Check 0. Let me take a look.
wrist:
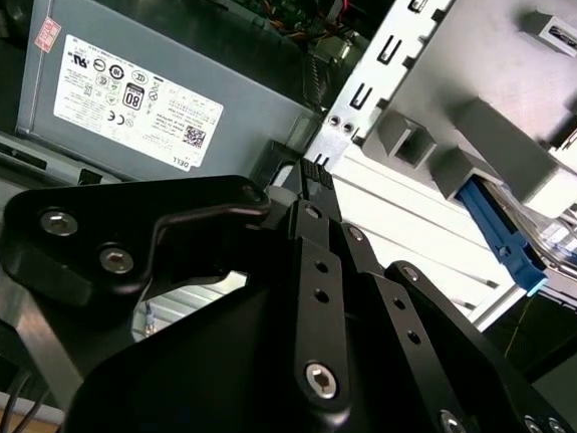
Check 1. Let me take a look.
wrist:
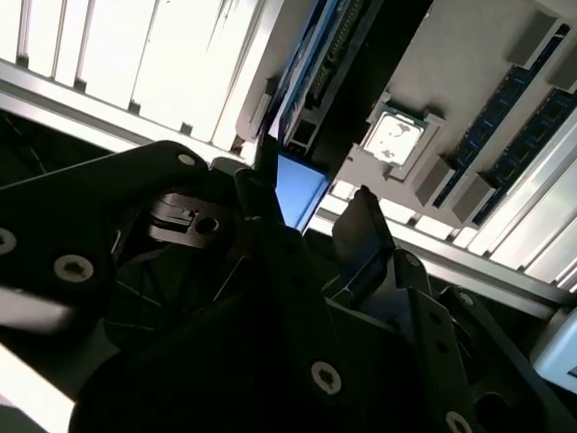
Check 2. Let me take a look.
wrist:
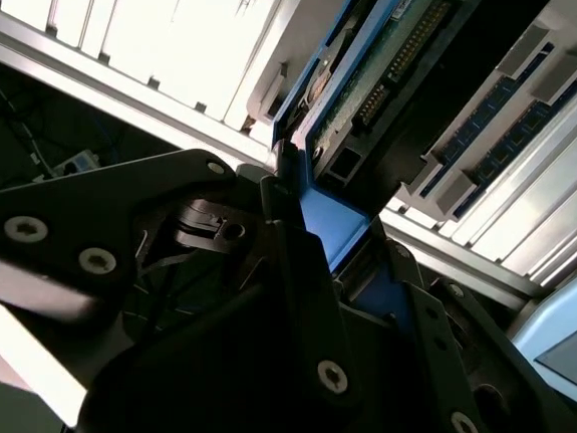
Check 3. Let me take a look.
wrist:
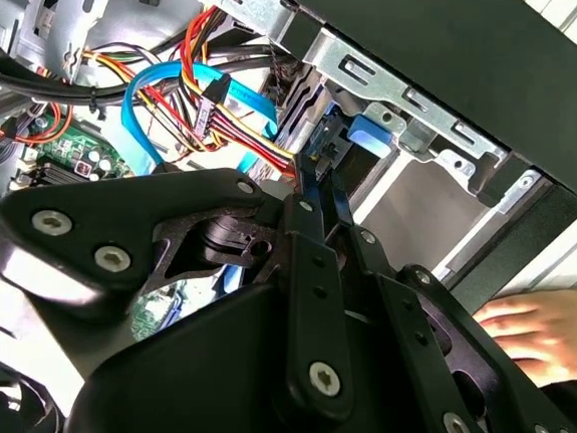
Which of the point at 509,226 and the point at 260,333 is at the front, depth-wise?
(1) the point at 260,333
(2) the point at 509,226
(1) the point at 260,333
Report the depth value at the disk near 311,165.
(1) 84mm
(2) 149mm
(2) 149mm
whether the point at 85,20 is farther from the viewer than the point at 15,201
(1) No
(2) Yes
(2) Yes
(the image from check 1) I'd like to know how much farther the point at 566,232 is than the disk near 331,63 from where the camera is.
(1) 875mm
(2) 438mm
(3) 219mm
(3) 219mm
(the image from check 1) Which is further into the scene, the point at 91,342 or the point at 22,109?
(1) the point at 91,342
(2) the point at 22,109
(2) the point at 22,109
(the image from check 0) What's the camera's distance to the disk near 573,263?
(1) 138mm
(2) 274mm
(2) 274mm
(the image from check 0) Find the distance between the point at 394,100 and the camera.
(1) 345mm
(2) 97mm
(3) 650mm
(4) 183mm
(1) 345mm
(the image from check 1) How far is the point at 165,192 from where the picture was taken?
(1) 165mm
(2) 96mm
(2) 96mm
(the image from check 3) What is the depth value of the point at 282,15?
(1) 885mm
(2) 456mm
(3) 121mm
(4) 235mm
(3) 121mm
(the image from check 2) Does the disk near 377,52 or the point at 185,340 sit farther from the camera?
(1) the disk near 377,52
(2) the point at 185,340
(1) the disk near 377,52
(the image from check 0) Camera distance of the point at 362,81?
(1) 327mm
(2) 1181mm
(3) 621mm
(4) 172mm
(4) 172mm
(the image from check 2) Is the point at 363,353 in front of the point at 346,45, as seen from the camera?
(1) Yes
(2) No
(1) Yes
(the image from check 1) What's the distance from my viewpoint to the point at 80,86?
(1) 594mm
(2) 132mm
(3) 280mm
(3) 280mm
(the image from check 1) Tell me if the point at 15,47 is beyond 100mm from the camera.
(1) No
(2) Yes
(2) Yes
